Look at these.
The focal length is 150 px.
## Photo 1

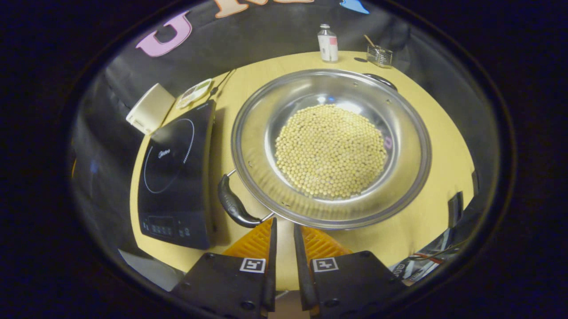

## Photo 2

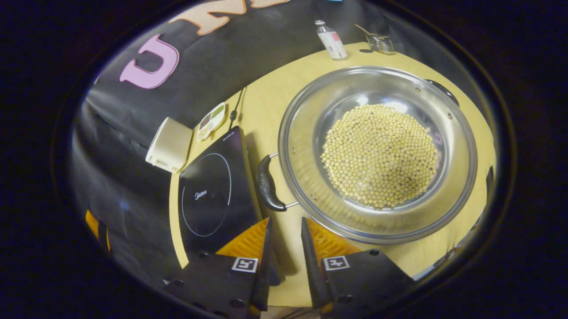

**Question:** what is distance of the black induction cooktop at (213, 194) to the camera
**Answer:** The black induction cooktop at (213, 194) lies at roughly 24.1 centimeters from the camera.

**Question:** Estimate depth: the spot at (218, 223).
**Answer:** From where the picture was taken, the spot at (218, 223) is about 20.7 centimeters away.

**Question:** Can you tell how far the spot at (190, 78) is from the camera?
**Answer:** The distance from the camera to the spot at (190, 78) is 34.2 centimeters.

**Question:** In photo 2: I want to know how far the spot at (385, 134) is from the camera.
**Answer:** From where the picture was taken, the spot at (385, 134) is about 18.0 centimeters away.

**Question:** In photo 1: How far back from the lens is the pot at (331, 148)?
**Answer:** In camera coordinates, the pot at (331, 148) has a depth of 21.5 centimeters.

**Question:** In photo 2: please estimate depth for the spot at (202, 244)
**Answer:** Measured from the camera, the spot at (202, 244) is 20.7 centimeters away.

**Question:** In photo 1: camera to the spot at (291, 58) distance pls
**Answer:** The photo places the spot at (291, 58) at a depth of 41.2 centimeters.

